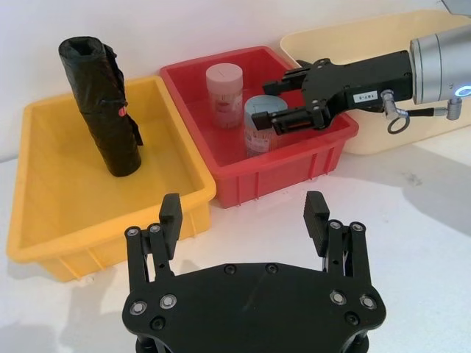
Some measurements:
How wide do my fingers need to spread to hold the garbage bag @ x=96, y=77? No need to be exact.
5 cm
Which is farther from the spot the photo was taken from, the yellow bin @ x=72, y=212 or the garbage bag @ x=96, y=77?
the yellow bin
Give me the direct distance from the yellow bin @ x=72, y=212 to the garbage bag @ x=96, y=77. No need to be exact.
16 cm
